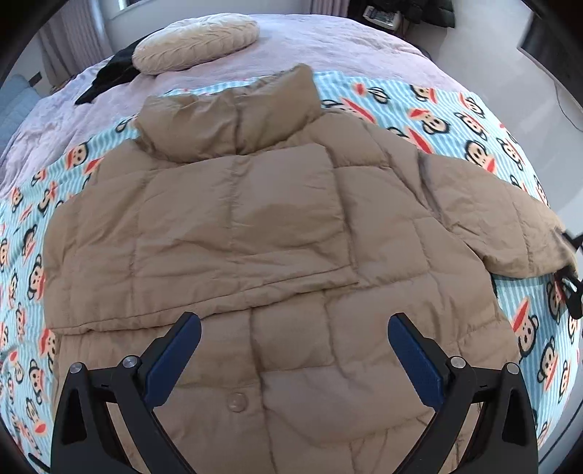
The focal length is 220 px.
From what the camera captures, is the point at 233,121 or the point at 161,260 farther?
the point at 233,121

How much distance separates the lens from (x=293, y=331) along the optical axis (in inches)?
6.25

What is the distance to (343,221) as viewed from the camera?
0.190m

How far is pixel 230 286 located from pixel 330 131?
19.0cm

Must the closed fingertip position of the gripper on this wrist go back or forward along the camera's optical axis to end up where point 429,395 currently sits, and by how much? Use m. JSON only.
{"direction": "back", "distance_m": 0.073}

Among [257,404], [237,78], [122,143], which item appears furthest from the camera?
[237,78]

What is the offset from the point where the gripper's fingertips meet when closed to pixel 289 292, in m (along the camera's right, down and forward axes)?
(-0.004, -0.001, 0.040)

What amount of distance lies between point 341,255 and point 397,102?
0.327 meters

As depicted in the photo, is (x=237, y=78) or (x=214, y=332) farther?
(x=237, y=78)

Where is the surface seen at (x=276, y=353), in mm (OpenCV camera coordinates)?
(-13, 76, 152)

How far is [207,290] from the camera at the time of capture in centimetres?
16.4

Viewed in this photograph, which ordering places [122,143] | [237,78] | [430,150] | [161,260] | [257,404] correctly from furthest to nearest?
[237,78]
[430,150]
[122,143]
[161,260]
[257,404]

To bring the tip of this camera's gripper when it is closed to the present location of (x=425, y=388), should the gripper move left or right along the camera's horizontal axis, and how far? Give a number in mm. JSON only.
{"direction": "right", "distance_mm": 49}

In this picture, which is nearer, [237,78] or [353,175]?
[353,175]

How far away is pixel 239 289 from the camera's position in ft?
0.555

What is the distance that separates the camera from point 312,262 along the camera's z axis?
18.2cm

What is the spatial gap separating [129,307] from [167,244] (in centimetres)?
7.0

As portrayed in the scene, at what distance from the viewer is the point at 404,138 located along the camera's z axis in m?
0.272

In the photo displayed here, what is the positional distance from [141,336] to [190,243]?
0.308 feet

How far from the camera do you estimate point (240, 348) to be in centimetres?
15.1

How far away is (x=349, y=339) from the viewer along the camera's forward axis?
0.512ft

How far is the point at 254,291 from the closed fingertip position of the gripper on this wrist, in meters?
0.050

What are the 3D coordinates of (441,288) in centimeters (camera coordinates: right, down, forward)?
(13.0, 3.5, 16.7)

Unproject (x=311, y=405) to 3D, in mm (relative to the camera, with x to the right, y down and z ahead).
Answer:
(12, 111, 131)

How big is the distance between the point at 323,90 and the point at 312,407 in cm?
41.7

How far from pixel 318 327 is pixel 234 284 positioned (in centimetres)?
7.2

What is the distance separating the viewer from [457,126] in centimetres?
28.7
